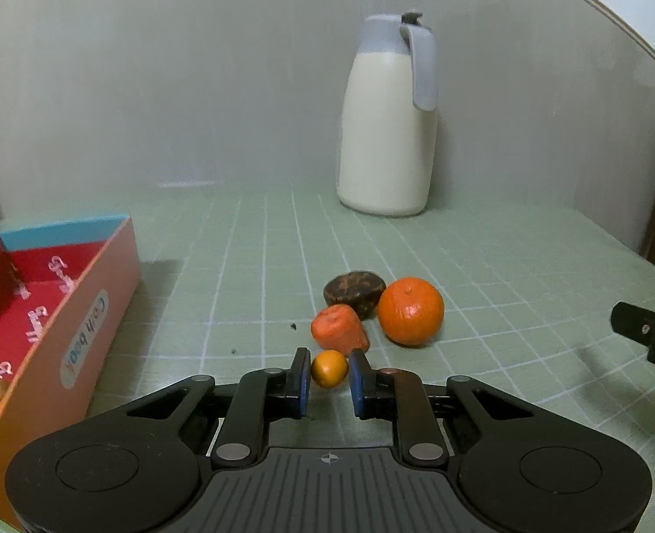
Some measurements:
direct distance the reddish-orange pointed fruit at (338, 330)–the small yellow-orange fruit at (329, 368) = 0.057 meters
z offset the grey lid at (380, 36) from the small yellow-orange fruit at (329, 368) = 0.192 meters
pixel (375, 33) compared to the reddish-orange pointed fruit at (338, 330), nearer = the reddish-orange pointed fruit at (338, 330)
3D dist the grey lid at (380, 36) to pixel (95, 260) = 0.380 meters
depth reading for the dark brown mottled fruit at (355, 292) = 0.215 meters
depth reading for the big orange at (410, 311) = 0.188 meters
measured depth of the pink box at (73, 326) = 0.132 meters
